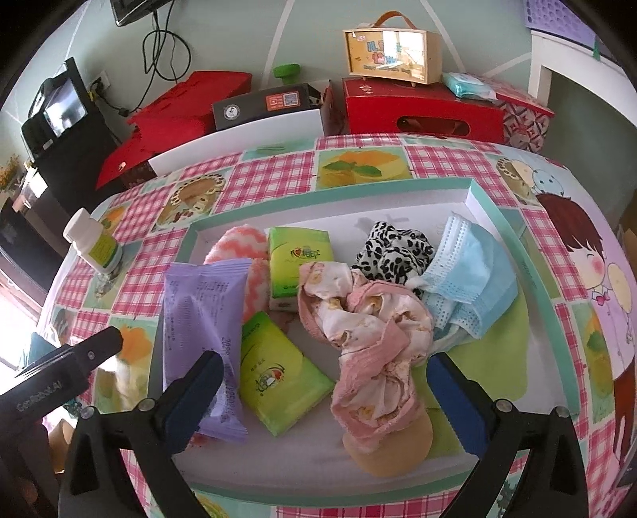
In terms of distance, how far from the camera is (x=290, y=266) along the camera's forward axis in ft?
0.523

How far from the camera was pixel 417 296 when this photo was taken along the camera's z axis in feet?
0.437

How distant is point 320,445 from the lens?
12.7 centimetres

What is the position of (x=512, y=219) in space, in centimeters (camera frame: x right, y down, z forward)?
(20.5, -6.6, 19.9)

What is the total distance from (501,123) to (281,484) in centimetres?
62.8

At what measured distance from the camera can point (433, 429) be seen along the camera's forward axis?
0.374 feet

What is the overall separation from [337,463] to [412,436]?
0.163ft

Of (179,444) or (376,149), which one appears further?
(376,149)

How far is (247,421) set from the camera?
140 millimetres

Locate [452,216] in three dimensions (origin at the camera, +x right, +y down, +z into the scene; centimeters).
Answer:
(8.5, -4.3, 14.1)

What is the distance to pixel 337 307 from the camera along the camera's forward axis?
4.88 inches

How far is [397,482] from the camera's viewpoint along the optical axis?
0.346ft

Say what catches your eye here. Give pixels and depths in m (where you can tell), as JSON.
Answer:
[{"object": "pink-white fluffy cloth", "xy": [243, 243], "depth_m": 0.177}, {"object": "purple wipes pack", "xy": [203, 319], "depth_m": 0.116}, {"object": "black box", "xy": [263, 106], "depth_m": 0.342}, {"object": "wooden case", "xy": [391, 52]}, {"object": "pink patterned cloth", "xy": [370, 339], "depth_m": 0.112}, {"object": "leopard-print cloth", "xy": [393, 251], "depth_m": 0.145}]

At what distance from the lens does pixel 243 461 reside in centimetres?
12.5

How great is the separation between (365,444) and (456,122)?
1.681 feet

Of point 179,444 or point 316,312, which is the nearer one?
point 179,444

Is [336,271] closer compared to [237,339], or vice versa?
[237,339]

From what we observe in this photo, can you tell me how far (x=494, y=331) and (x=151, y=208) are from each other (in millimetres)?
473
